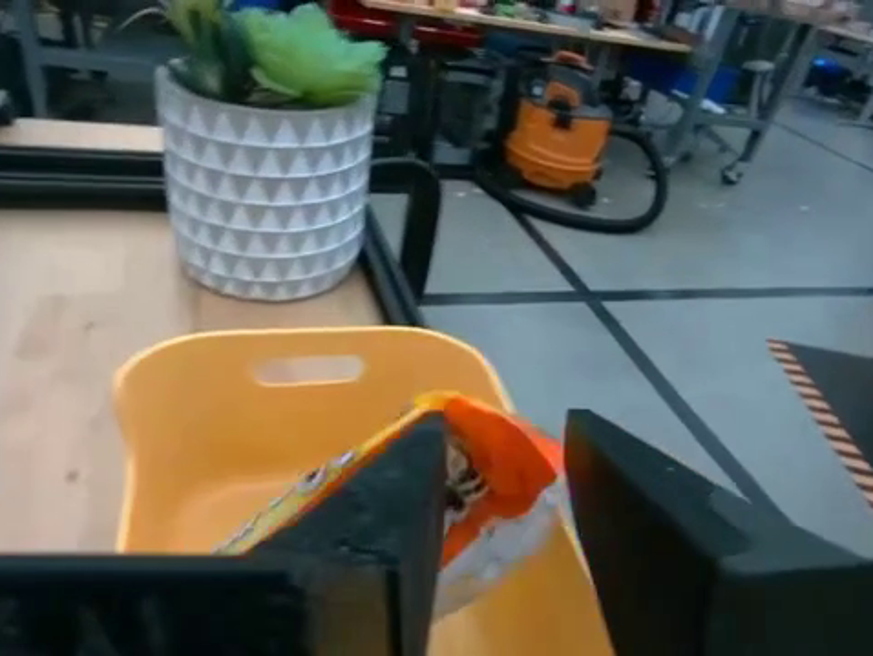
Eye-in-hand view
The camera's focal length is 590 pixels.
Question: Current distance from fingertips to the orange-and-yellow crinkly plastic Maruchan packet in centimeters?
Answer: 0.5

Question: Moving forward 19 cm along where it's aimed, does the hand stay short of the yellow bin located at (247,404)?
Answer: no

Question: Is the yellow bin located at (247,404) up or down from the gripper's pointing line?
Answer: down

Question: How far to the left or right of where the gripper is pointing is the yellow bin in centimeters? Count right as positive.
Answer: -9.3

